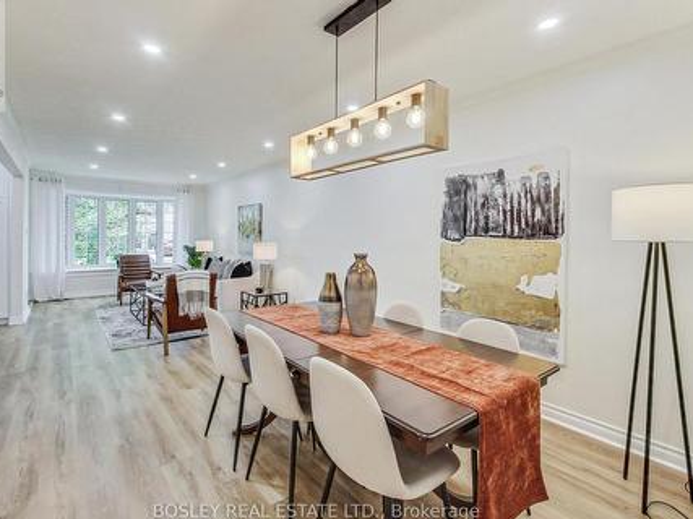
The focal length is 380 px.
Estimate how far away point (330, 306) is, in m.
2.250
